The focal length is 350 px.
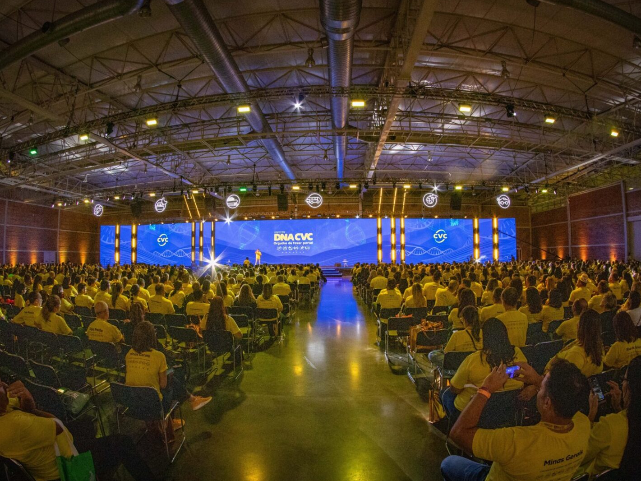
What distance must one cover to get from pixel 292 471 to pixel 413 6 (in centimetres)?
852

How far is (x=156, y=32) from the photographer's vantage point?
28.7ft

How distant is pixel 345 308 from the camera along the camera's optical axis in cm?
1229

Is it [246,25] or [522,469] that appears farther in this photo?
[246,25]

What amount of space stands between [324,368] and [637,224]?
21351mm

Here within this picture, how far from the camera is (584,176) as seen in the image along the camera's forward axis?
2254cm

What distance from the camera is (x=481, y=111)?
544 inches

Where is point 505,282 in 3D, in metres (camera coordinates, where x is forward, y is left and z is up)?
(9.47, -5.08, -1.15)

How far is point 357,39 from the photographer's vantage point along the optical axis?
30.4 ft

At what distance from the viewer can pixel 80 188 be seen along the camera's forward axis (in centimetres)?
2359

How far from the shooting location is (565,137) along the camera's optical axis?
15.2m

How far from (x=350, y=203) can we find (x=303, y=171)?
5.89 metres

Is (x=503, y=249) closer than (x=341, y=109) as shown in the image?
No

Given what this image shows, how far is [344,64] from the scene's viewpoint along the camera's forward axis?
323 inches

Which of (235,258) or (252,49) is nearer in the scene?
(252,49)

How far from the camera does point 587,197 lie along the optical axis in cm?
2238

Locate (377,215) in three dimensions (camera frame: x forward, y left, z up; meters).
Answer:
(26.98, -4.43, 1.93)

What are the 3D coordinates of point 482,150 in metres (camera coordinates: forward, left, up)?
(18.37, -8.49, 4.71)

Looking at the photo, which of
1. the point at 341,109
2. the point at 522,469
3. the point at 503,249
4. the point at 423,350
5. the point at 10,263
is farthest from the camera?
the point at 503,249

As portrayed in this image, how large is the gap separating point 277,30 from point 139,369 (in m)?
8.46

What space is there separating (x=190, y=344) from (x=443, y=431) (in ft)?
14.9

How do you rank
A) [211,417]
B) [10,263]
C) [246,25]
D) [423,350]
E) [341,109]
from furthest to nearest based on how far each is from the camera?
[10,263] → [341,109] → [246,25] → [423,350] → [211,417]

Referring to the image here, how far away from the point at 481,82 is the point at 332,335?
9367mm
